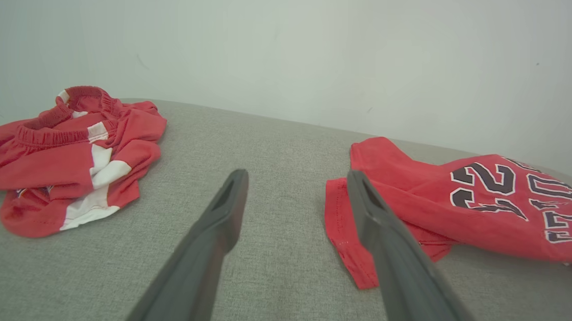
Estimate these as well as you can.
I want the one farther from the camera, point (229, 94) or point (219, 110).
point (229, 94)
How far back from the lens is the garment @ (472, 199) in metres? A rough figure will do. Leave out the unit.
0.28
Hey, which is nearer the camera, point (541, 245) or point (463, 118)?
point (541, 245)
Depth-wise, point (437, 37) or point (480, 207): which comes first?
point (480, 207)
Find the distance between point (102, 65) and the camera. Give it in metres. A rough figure will do. Leave out the unit.
0.60
Between the garment @ (472, 199) and point (541, 245), how far is it in metres? A rough figure will do. Leave out the unit.
0.08
